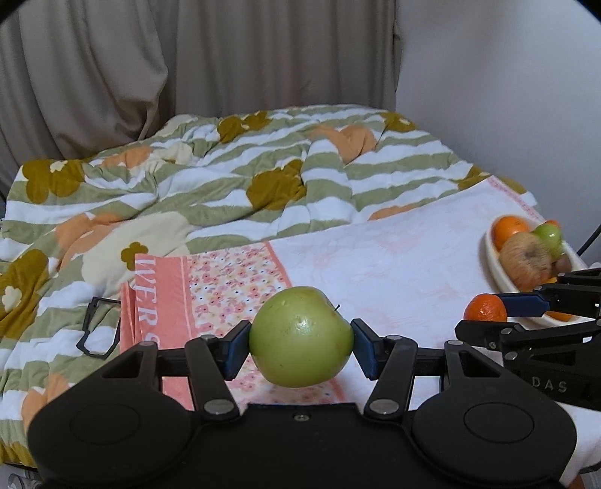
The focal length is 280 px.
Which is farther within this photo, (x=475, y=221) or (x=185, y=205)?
(x=185, y=205)

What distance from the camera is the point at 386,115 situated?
1.071 m

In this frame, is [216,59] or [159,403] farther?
[216,59]

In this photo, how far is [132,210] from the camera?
664 millimetres

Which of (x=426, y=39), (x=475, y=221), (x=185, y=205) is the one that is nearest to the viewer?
(x=475, y=221)

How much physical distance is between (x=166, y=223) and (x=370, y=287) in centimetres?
50.5

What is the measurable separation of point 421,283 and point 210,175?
2.116 ft

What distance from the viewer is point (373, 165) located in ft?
2.725

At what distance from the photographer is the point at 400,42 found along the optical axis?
1.006 m

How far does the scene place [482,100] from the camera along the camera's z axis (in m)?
0.791

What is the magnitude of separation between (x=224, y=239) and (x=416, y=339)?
469mm

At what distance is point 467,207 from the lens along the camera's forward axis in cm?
40.1

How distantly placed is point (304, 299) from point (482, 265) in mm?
301

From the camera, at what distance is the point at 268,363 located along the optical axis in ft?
0.411

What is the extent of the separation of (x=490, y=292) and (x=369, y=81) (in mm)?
1433

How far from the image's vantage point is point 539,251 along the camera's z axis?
9.51 inches

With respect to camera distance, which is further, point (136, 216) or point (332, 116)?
point (332, 116)

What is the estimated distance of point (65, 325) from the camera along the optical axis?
446 millimetres

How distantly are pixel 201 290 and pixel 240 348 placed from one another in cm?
19.9

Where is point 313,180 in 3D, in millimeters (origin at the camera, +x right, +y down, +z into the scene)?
(28, -199, 664)

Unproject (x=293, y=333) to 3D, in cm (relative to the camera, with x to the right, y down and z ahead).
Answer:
(-0.4, 3.1, 12.2)

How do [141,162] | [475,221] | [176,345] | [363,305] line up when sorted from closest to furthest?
[176,345] < [363,305] < [475,221] < [141,162]

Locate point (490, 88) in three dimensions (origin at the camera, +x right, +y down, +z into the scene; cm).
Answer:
(71.3, -65.7, 72.7)
